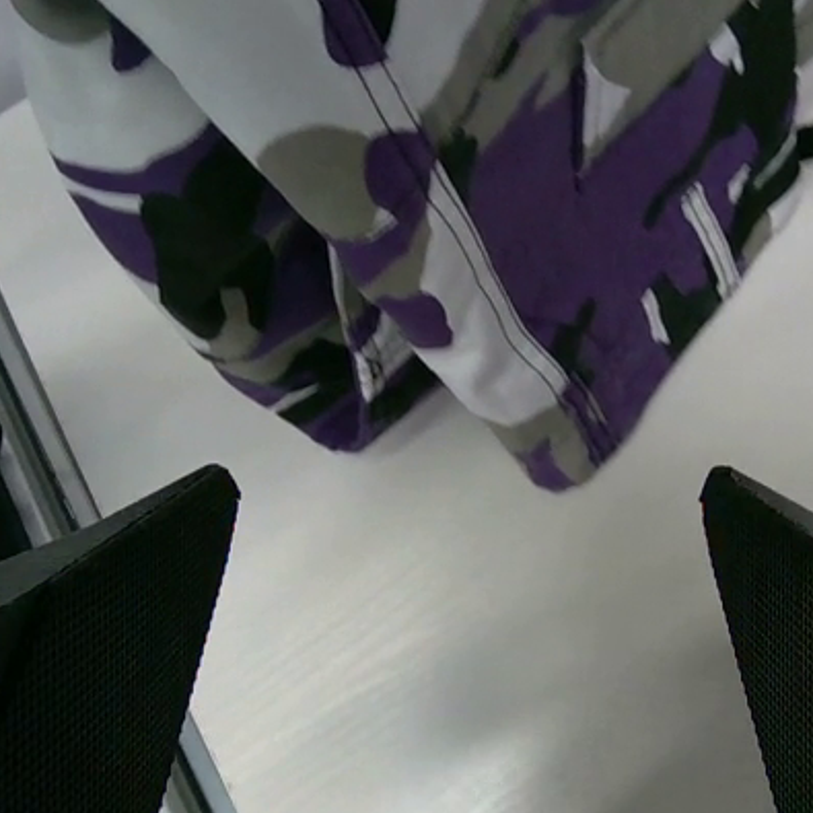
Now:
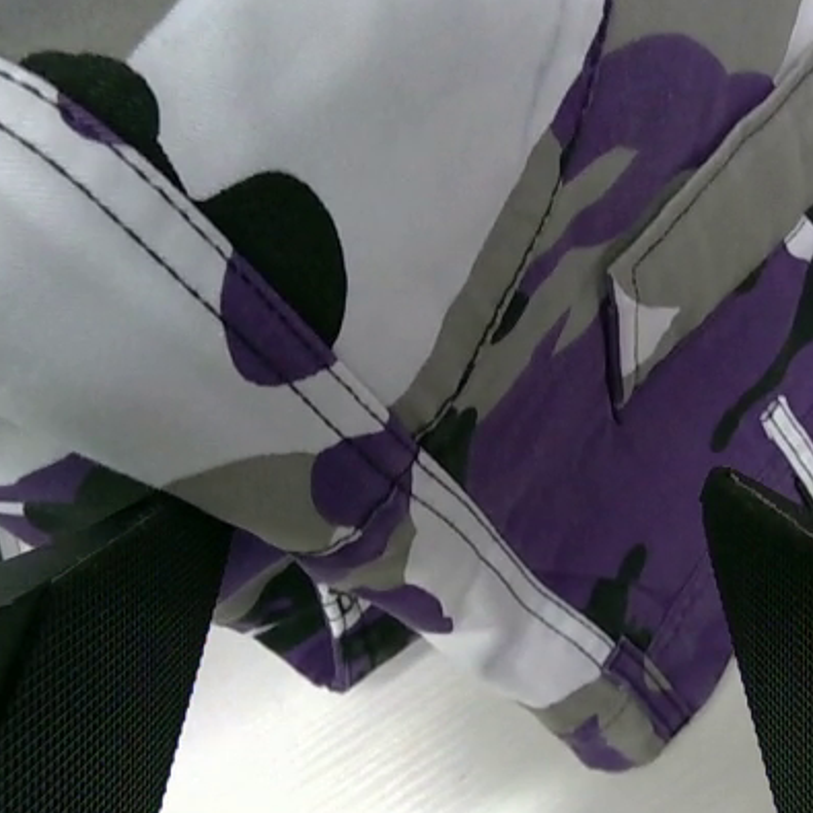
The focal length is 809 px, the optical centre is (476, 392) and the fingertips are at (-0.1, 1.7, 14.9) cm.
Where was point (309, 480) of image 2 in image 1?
[363, 161]
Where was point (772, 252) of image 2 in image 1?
[700, 53]
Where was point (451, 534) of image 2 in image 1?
[457, 248]
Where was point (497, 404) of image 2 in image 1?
[492, 140]
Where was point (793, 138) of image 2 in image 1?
out of view
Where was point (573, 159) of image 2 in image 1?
out of view
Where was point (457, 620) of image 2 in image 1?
[457, 334]
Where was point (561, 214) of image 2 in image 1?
out of view
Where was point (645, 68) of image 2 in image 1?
out of view
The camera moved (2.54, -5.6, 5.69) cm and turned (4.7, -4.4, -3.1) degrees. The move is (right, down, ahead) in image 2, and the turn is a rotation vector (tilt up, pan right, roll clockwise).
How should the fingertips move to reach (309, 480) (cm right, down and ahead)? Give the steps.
Match in image 1: (363, 161)
Lens distortion: small
Without the rotation = (363, 161) rotated by (-4.7, 4.4, 3.1) degrees = (438, 229)
Disparity in y = 229 - 480 = -251 px
Pixels from centre = 229 - 392 = -163 px
Depth = (focal length * move down - pixels from centre * move ahead) / disparity = (809 * (-5.6) - (-163) * 5.69) / (-251) = (-4530.4 - (-927.47)) / (-251) = -3602.93 / (-251) = 14.4 cm
Right of the camera = (x - centre x) * depth / focal length = (309 - 476) * 14.4 / 809 = -3.0 cm
Down from the camera = (y - centre y) * depth / focal length = (480 - 392) * 14.4 / 809 = 1.6 cm
Offset = (right, down, depth) - fingertips = (-3.0, 1.6, 14.4) - (-0.1, 1.7, 14.9) = (-2.9, -0.1, -0.5) cm
Would the fingertips close on that exact spot? maybe
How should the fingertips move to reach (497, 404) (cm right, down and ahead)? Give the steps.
Match in image 1: (492, 140)
Lens distortion: small
Without the rotation = (492, 140) rotated by (-4.7, 4.4, 3.1) degrees = (565, 213)
Disparity in y = 213 - 404 = -191 px
Pixels from centre = 213 - 392 = -179 px
Depth = (focal length * move down - pixels from centre * move ahead) / disparity = (809 * (-5.6) - (-179) * 5.69) / (-191) = (-4530.4 - (-1018.51)) / (-191) = -3511.89 / (-191) = 18.4 cm
Right of the camera = (x - centre x) * depth / focal length = (497 - 476) * 18.4 / 809 = 0.5 cm
Down from the camera = (y - centre y) * depth / focal length = (404 - 392) * 18.4 / 809 = 0.3 cm
Offset = (right, down, depth) - fingertips = (0.5, 0.3, 18.4) - (-0.1, 1.7, 14.9) = (0.6, -1.4, 3.5) cm
Would the fingertips close on that exact spot? no
